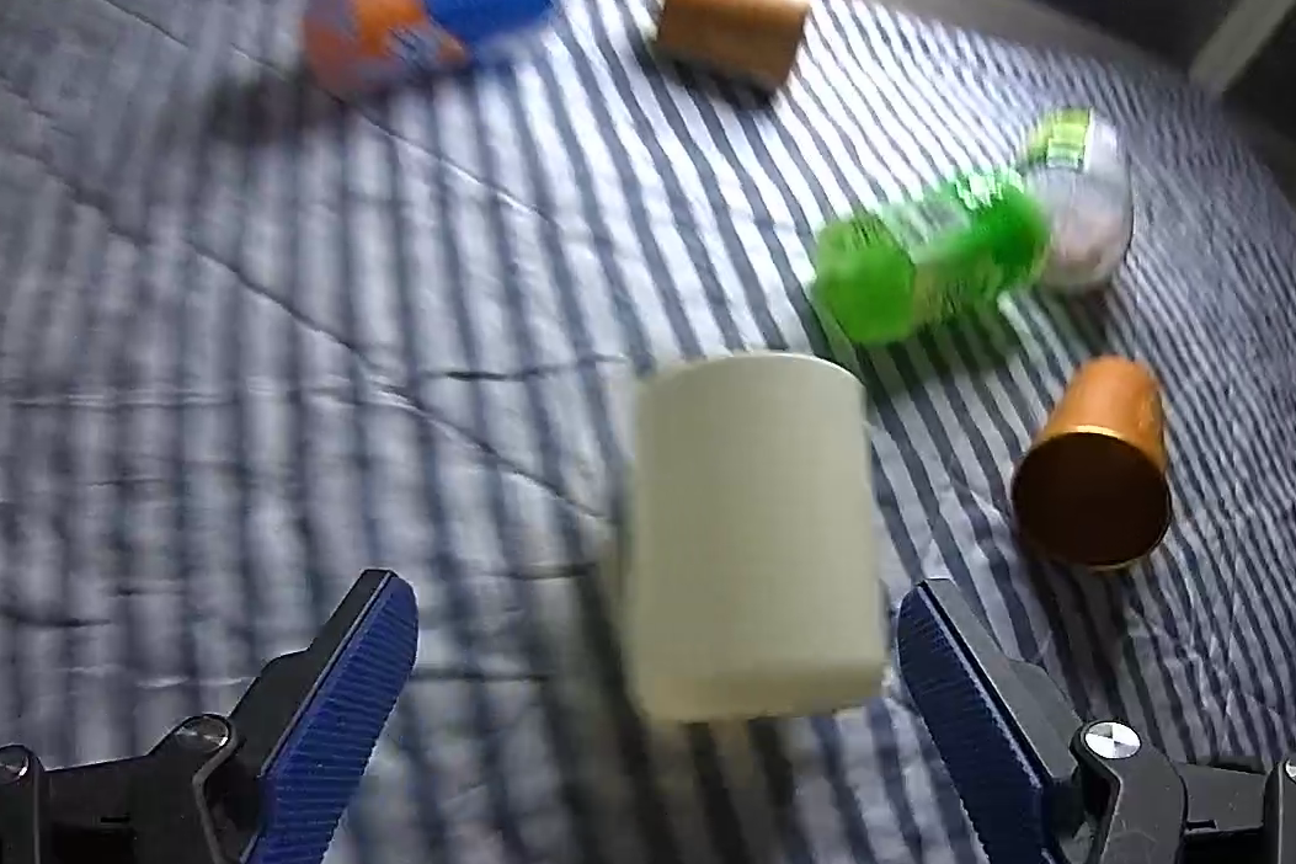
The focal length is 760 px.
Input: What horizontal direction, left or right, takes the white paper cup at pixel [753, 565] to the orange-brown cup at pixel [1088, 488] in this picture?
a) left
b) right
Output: b
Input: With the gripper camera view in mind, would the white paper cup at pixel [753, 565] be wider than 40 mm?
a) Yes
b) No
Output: a
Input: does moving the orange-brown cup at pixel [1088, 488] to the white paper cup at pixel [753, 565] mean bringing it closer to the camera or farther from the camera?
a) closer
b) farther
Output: a
